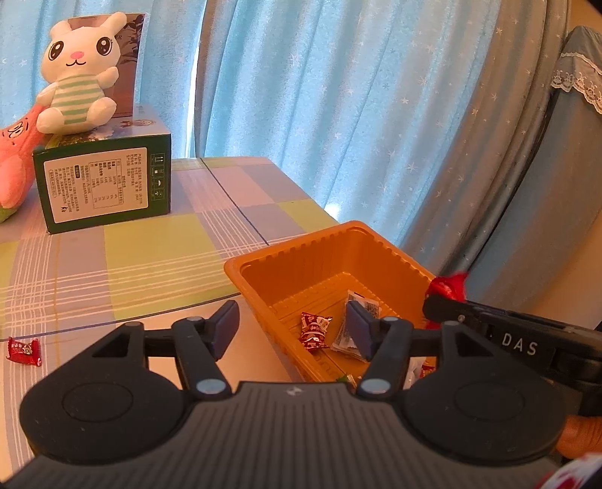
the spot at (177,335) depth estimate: 8cm
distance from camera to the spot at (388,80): 68cm
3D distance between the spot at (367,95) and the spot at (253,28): 34cm
